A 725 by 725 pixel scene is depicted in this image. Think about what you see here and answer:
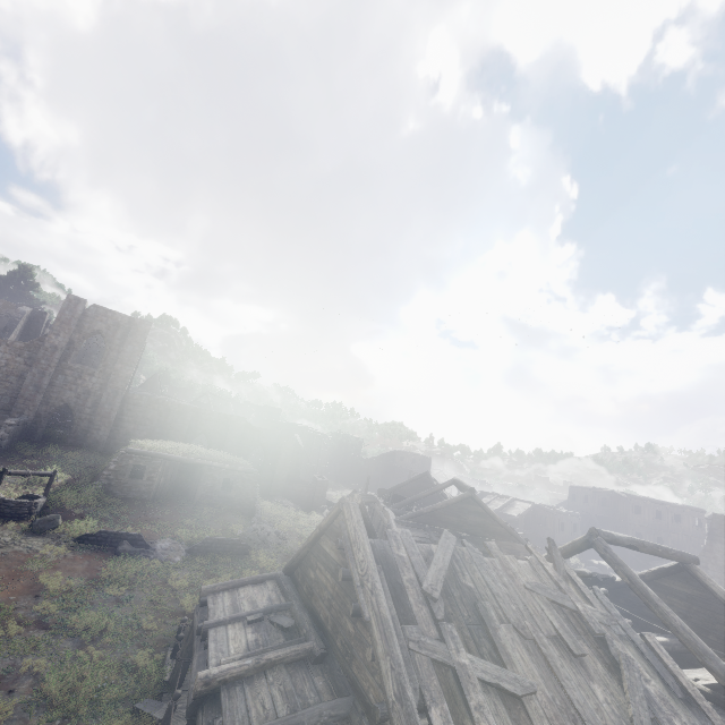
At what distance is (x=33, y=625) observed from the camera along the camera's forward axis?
11.4 m

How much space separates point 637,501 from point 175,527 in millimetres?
46093

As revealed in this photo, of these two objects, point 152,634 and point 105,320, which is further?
point 105,320

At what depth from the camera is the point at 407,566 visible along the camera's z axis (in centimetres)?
829

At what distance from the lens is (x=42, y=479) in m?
20.8

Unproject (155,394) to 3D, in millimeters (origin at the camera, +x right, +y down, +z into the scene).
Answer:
(-31438, 4910, 55125)

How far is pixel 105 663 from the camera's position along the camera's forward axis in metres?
9.98

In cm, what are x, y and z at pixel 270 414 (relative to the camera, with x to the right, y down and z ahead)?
(-1893, 1057, 7431)

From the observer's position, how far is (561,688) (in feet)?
23.0

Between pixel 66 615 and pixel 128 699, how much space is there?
4437 mm

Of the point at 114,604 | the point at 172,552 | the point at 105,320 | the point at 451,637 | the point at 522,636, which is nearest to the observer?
the point at 451,637

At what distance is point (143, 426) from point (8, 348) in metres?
10.3

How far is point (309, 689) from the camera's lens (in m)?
7.04

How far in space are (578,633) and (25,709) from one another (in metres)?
13.3

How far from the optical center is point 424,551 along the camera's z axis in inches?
354

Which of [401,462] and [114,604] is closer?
[114,604]

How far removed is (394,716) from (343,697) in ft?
5.47

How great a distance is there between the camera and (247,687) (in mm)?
7113

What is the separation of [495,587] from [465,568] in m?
0.78

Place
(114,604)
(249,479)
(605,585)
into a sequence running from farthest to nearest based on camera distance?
(249,479) > (605,585) > (114,604)

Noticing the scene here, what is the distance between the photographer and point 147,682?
10.3 metres

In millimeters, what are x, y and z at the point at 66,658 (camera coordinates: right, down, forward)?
(-8612, 8612, 10539)

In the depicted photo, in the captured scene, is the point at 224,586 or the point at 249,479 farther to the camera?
the point at 249,479
